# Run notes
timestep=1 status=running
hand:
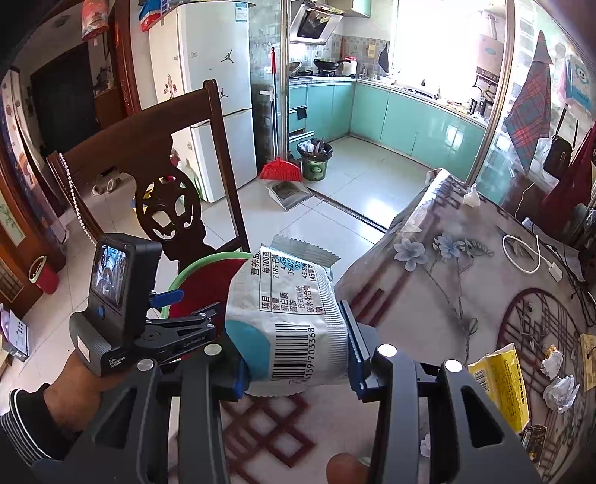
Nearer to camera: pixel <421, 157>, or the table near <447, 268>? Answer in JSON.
{"estimate": "table near <447, 268>"}
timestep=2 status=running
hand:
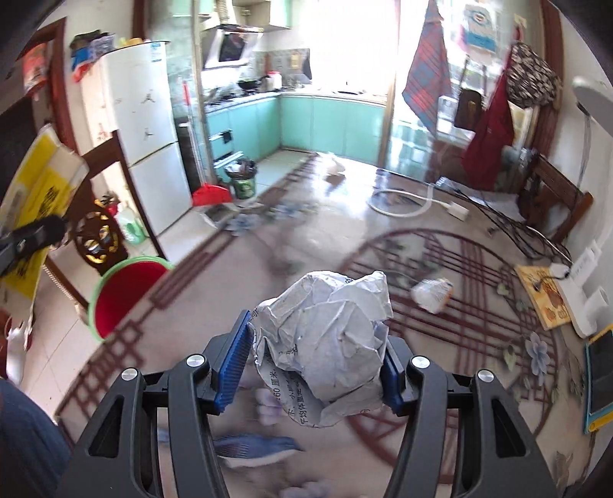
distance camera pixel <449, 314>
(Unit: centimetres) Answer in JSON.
{"estimate_cm": 28.1}
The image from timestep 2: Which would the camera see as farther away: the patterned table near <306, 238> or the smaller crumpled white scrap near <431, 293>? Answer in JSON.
{"estimate": "patterned table"}
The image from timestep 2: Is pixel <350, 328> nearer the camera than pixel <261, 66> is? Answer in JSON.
{"estimate": true}
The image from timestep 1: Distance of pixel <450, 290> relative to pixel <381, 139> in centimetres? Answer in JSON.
{"estimate_cm": 258.1}
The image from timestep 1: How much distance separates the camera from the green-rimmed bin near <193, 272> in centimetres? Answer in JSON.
{"estimate_cm": 38.5}
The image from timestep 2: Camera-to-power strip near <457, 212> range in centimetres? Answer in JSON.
{"estimate_cm": 44.3}
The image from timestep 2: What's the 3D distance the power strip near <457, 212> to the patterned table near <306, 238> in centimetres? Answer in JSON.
{"estimate_cm": 35.0}
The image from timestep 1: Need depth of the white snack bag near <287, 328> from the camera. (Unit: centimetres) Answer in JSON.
{"estimate_cm": 8.7}
